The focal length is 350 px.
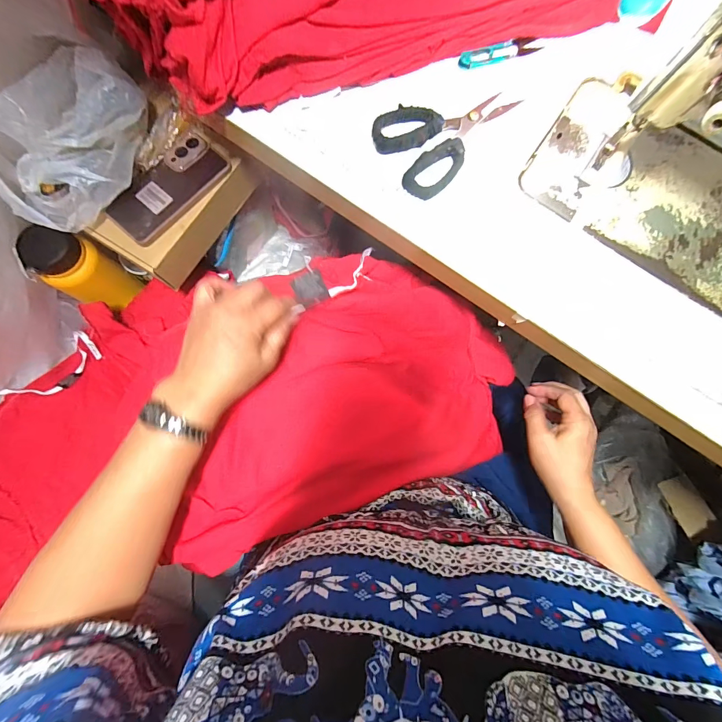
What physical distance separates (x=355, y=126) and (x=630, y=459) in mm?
1036

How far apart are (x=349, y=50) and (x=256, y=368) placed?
1.098 ft

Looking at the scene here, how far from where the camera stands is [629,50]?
1.341ft

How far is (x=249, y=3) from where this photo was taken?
32.5cm

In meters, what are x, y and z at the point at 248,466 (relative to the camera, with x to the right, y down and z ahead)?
(-0.118, 0.110, 0.371)

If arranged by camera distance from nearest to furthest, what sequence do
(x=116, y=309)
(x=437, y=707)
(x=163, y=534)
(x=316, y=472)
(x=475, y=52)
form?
(x=437, y=707) → (x=163, y=534) → (x=316, y=472) → (x=475, y=52) → (x=116, y=309)

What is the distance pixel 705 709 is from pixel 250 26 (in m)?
0.58

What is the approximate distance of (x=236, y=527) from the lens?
356 mm

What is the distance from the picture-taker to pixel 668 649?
196 millimetres

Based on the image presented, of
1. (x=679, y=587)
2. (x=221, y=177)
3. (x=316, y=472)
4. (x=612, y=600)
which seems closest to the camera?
(x=612, y=600)

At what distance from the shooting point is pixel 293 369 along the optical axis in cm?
40.4

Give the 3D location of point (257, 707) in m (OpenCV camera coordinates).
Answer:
(-0.050, 0.166, 0.170)

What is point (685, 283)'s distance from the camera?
0.37 metres

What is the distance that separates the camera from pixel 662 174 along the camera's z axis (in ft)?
1.27

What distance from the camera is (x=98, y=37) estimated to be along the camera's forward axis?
0.41 m

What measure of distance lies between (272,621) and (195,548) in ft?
0.62

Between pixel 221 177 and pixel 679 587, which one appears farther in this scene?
pixel 679 587

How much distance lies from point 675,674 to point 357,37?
0.54m

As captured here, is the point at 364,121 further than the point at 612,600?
Yes

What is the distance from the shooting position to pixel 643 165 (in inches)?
15.30

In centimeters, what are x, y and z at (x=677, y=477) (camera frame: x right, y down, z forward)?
(76.8, 28.3, 85.9)

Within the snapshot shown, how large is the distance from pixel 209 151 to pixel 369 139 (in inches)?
9.63

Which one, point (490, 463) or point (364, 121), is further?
point (490, 463)
